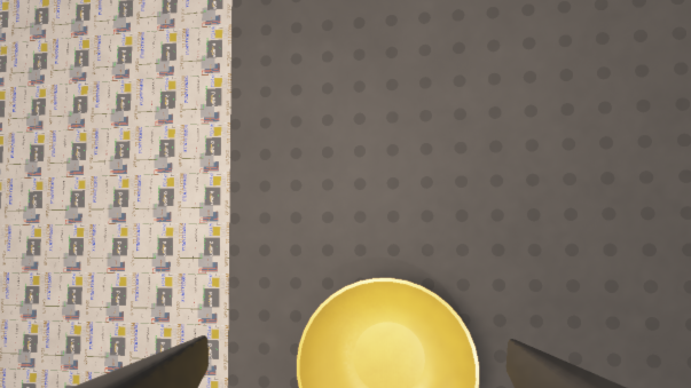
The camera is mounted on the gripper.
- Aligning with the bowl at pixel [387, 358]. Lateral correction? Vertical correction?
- right 2.9 centimeters; down 14.3 centimeters
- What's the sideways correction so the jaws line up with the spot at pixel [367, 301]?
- right 0.7 centimeters
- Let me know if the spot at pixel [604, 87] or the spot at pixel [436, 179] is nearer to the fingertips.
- the spot at pixel [436, 179]
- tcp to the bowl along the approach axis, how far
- 27.2 centimeters
